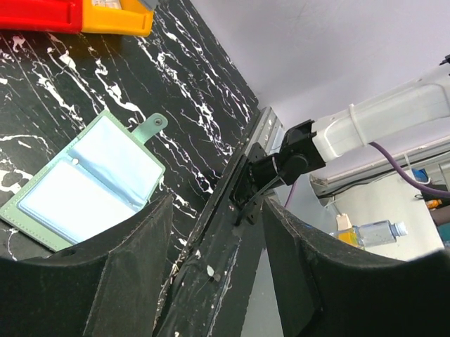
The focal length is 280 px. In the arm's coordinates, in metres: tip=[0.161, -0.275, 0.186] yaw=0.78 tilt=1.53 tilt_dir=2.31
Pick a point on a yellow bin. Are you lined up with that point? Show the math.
Yellow bin: at (131, 20)
Where the gripper would land if lowered straight down: (71, 267)
Gap right in the image ≈ -0.046 m (measured in the arm's xy plane; from this camera angle, the point appears right of the landing spot)
Gap up in the image ≈ 0.308 m
Image right, in the arm's axes = (cos(yaw), sin(yaw)) = (cos(0.78), sin(0.78)) = (0.711, 0.703)
Image up, in the arm's axes = (-sin(yaw), cos(yaw)) = (-0.703, 0.711)
Move = gap right * image right + gap up * image up = -0.046 * (0.711, 0.703) + 0.308 * (-0.703, 0.711) = (-0.249, 0.187) m
Goal = tip + move = (0.161, -0.275) + (-0.249, 0.187) = (-0.088, -0.088) m
Distance to move = sqrt((-0.249)^2 + 0.187^2) = 0.311 m
Lined up (within 0.02 m)? 0.311 >= 0.02, so no
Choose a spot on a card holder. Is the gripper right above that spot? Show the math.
Card holder: at (102, 179)
Where the gripper would land if lowered straight down: (71, 267)
Gap right in the image ≈ -0.002 m
Gap up in the image ≈ 0.089 m
Image right, in the arm's axes = (cos(yaw), sin(yaw)) = (cos(0.78), sin(0.78)) = (0.711, 0.703)
Image up, in the arm's axes = (-sin(yaw), cos(yaw)) = (-0.703, 0.711)
Move = gap right * image right + gap up * image up = -0.002 * (0.711, 0.703) + 0.089 * (-0.703, 0.711) = (-0.064, 0.062) m
Goal = tip + move = (0.161, -0.275) + (-0.064, 0.062) = (0.097, -0.213) m
Distance to move = sqrt((-0.064)^2 + 0.062^2) = 0.089 m
Lined up (within 0.02 m)? 0.089 >= 0.02, so no
